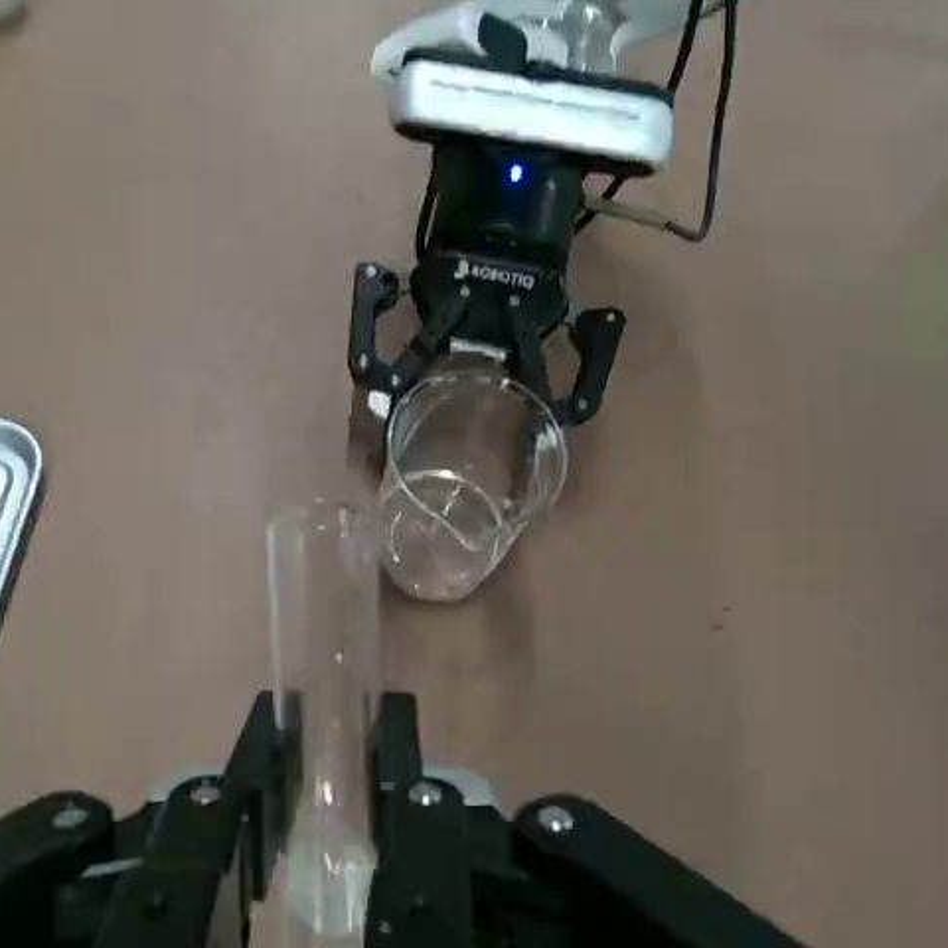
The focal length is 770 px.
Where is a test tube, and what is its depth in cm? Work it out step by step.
Pixel: (320, 544)
Edge pixels: (279, 725), (372, 724)
Size in the image = √((372 − 279)² + (725 − 724)²) = 93 px
Physical size ≈ 1.7 cm
Depth = focal length × physical size / size in the image = 770 × 1.7 / 93 = 14.1 cm
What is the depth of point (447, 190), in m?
0.384
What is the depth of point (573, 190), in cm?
37.6
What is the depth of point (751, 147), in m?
0.595
